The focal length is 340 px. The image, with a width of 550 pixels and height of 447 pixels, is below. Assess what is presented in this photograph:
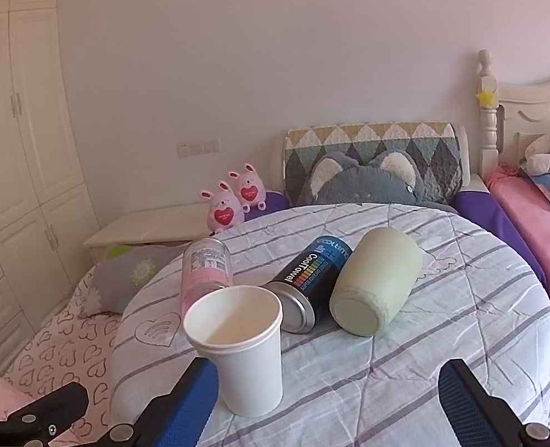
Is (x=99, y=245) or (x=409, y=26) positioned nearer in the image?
(x=409, y=26)

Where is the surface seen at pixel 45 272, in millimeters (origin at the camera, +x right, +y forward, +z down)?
(-1376, 1684, 221)

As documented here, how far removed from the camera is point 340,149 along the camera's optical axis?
4.057 ft

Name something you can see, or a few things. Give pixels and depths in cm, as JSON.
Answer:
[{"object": "dark blue can", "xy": [313, 277], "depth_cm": 33.8}, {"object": "round quilt-covered table", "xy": [444, 338], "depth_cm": 27.9}, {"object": "white paper cup", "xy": [244, 344], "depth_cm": 20.8}, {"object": "pale green cup", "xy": [378, 283], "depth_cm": 30.1}]

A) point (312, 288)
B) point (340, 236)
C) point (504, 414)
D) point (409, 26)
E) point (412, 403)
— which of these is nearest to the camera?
point (504, 414)

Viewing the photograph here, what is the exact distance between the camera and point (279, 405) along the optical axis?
0.255 metres

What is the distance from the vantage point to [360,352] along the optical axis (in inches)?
11.56

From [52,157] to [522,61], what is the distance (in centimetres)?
245.7

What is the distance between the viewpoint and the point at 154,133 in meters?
1.712

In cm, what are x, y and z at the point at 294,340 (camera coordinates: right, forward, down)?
(1.8, 32.9, 11.6)

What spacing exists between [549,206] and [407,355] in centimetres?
95.7

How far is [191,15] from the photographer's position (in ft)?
4.604

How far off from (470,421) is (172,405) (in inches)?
3.38

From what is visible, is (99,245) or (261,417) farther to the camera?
(99,245)

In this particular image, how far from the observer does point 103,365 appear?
979mm

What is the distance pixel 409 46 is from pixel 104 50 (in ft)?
5.225

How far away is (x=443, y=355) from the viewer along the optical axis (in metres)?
0.260

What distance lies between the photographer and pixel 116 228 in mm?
1733
